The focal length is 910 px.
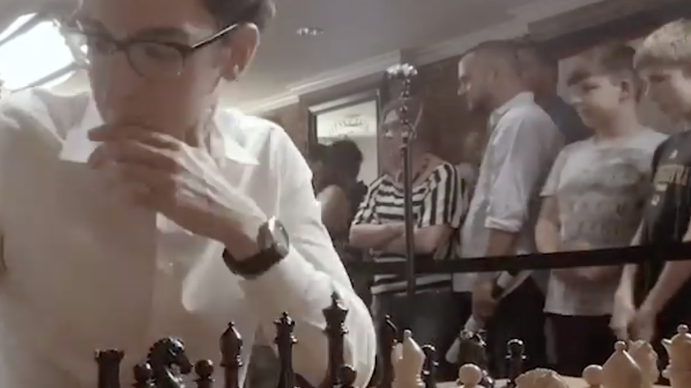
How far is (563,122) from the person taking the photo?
1.45 metres

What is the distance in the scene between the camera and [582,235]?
1.43m

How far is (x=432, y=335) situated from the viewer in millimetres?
1156

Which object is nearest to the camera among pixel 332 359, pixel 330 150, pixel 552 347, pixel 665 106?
pixel 332 359

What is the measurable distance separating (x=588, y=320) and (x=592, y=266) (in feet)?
0.32

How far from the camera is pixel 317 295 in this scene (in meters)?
1.00

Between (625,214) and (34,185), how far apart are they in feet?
3.04

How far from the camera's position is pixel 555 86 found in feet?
4.69

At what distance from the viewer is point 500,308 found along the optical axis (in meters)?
1.26

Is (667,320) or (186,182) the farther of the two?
(667,320)

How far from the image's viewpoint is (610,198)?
1459 millimetres

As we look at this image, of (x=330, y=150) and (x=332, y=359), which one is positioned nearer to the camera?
(x=332, y=359)

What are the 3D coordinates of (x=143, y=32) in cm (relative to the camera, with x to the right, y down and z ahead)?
(-21, -17, 95)

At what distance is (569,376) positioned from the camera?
1.17 meters

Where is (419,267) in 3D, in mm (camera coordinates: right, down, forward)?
(96, 98, 1208)

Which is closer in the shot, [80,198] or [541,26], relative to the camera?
[80,198]

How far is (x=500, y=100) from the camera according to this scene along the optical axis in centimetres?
134

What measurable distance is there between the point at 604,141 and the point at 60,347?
0.89m

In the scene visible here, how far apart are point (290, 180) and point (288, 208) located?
3 centimetres

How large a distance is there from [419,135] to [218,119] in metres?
0.32

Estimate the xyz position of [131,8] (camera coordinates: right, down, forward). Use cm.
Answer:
(-22, -19, 95)

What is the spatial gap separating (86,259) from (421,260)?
454 millimetres

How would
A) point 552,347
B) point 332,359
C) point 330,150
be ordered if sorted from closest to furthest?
point 332,359, point 330,150, point 552,347
